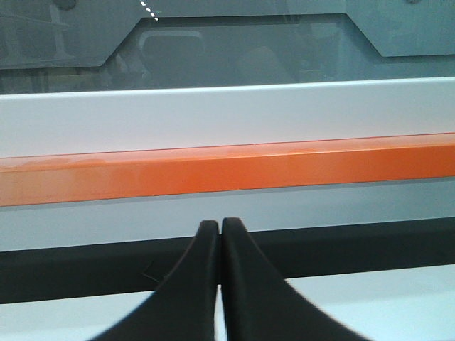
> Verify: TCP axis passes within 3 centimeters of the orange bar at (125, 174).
no
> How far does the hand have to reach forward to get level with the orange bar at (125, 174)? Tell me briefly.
8.2 centimeters from the fingertips.
